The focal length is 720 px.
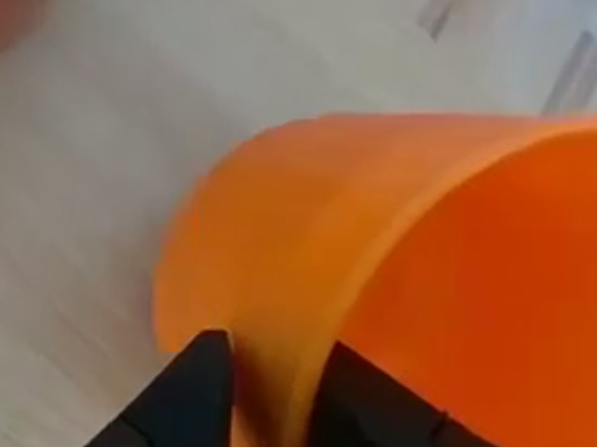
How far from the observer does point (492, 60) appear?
436 millimetres

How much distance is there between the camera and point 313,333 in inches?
3.34

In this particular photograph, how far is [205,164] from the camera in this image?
0.351 m

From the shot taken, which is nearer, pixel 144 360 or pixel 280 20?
pixel 144 360

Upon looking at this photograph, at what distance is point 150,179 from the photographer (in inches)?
13.29

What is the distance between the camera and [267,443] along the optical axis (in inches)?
3.49

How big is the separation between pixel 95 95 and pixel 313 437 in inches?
11.01

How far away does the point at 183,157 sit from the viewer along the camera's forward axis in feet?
1.137

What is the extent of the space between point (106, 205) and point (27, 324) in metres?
0.066

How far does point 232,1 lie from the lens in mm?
368

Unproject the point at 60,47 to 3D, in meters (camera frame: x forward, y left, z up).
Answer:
(0.326, 0.112, 0.083)

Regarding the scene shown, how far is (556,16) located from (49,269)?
0.337m

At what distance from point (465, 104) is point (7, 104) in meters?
0.252

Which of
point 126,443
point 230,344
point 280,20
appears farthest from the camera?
point 280,20

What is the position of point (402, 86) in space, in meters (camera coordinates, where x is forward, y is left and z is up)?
(0.408, -0.055, 0.075)

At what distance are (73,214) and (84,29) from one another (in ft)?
0.294

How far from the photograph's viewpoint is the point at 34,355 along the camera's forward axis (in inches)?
11.91

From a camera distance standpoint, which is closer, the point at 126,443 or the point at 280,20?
the point at 126,443

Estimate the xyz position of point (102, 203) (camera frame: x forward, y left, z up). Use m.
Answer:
(0.326, 0.092, 0.009)

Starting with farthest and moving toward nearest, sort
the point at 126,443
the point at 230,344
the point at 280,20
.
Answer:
the point at 280,20
the point at 230,344
the point at 126,443

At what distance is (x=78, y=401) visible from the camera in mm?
309

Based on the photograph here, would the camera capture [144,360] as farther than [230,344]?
Yes
